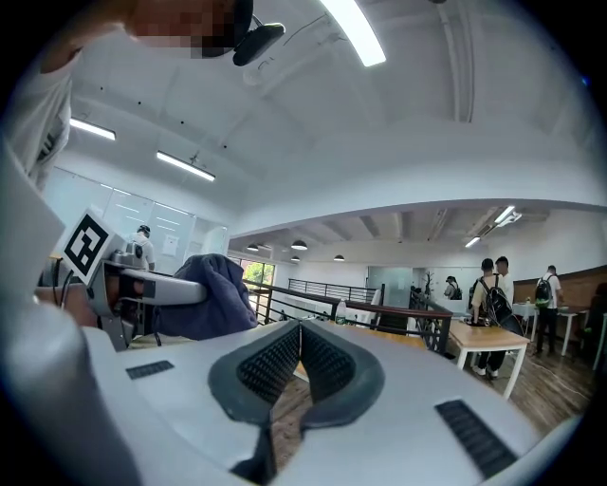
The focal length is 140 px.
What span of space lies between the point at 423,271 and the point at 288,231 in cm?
595.9

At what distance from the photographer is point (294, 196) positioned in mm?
2540

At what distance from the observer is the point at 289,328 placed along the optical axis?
92 mm

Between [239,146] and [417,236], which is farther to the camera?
[417,236]

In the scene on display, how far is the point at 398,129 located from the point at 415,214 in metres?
3.123

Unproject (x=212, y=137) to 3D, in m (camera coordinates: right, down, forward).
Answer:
(-1.828, -2.245, 2.148)

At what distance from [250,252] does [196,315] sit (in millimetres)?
6514

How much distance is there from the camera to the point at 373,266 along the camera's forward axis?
20.115ft

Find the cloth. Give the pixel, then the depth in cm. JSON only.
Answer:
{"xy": [211, 296], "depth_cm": 16.6}

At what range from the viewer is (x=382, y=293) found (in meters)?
5.579

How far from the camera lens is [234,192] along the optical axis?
3642 mm

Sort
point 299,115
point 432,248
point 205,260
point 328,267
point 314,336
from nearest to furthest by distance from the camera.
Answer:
point 314,336 → point 205,260 → point 299,115 → point 432,248 → point 328,267

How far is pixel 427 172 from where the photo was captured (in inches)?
49.47

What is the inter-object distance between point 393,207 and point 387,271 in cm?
528.0

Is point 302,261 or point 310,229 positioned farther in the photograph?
point 302,261

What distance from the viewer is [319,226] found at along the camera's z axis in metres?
5.486

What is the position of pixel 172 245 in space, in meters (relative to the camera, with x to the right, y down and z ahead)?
(-3.018, -0.084, 2.590)

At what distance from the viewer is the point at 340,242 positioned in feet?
22.434
